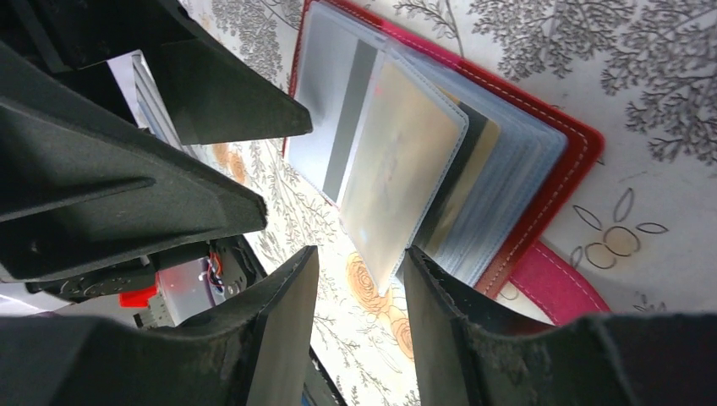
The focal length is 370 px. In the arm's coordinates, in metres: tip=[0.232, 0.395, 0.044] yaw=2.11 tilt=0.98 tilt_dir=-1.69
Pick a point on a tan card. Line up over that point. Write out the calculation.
Tan card: pixel (397, 178)
Where the gripper would land: (397, 237)
Gap right in the picture: about -0.002 m
Gap up in the picture: about 0.027 m
Picture right, in the arm's axes = (cos(yaw), sin(yaw)) = (cos(2.11), sin(2.11)) = (-0.513, 0.858)
Picture up, in the arm's axes = (-sin(yaw), cos(yaw)) = (-0.858, -0.513)
Move = gap right * picture right + gap up * picture up = -0.002 * (-0.513, 0.858) + 0.027 * (-0.858, -0.513) = (-0.022, -0.016) m
Goal = tip + move = (0.232, 0.395) + (-0.022, -0.016) = (0.210, 0.379) m
Length of the move = sqrt((-0.022)^2 + (-0.016)^2) = 0.027 m
Lined up before the move (within 0.02 m)? 0.027 >= 0.02, so no
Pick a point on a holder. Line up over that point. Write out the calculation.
Holder: pixel (575, 152)
Where the gripper would land: (397, 237)
Gap right in the picture: about 0.061 m
Gap up in the picture: about 0.045 m
Picture right, in the arm's axes = (cos(yaw), sin(yaw)) = (cos(2.11), sin(2.11)) = (-0.513, 0.858)
Picture up, in the arm's axes = (-sin(yaw), cos(yaw)) = (-0.858, -0.513)
Move = gap right * picture right + gap up * picture up = 0.061 * (-0.513, 0.858) + 0.045 * (-0.858, -0.513) = (-0.070, 0.029) m
Goal = tip + move = (0.232, 0.395) + (-0.070, 0.029) = (0.162, 0.424) m
Length of the move = sqrt((-0.070)^2 + 0.029^2) = 0.076 m
Lined up before the move (within 0.02 m)? 0.076 >= 0.02, so no
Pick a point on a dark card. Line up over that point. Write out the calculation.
Dark card: pixel (461, 165)
Where the gripper would land: (397, 237)
Gap right in the picture: about 0.029 m
Gap up in the picture: about 0.037 m
Picture right, in the arm's axes = (cos(yaw), sin(yaw)) = (cos(2.11), sin(2.11)) = (-0.513, 0.858)
Picture up, in the arm's axes = (-sin(yaw), cos(yaw)) = (-0.858, -0.513)
Move = gap right * picture right + gap up * picture up = 0.029 * (-0.513, 0.858) + 0.037 * (-0.858, -0.513) = (-0.047, 0.006) m
Goal = tip + move = (0.232, 0.395) + (-0.047, 0.006) = (0.185, 0.401) m
Length of the move = sqrt((-0.047)^2 + 0.006^2) = 0.047 m
Lined up before the move (within 0.02 m)? 0.047 >= 0.02, so no
